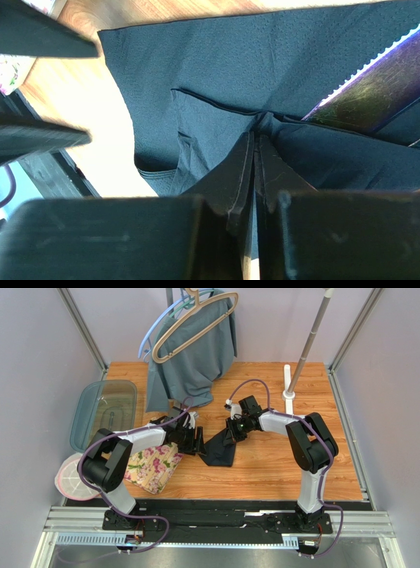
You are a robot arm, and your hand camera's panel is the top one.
<question>How far apart are the fingertips and the napkin at column 259, row 122? Measure in metres. Roughly is fine.</question>
<answer>roughly 0.01 metres</answer>
<question>How far apart are the fingertips and the serrated iridescent knife at column 415, row 71? Measure in metres. Roughly is fine.</question>
<answer>roughly 0.08 metres</answer>
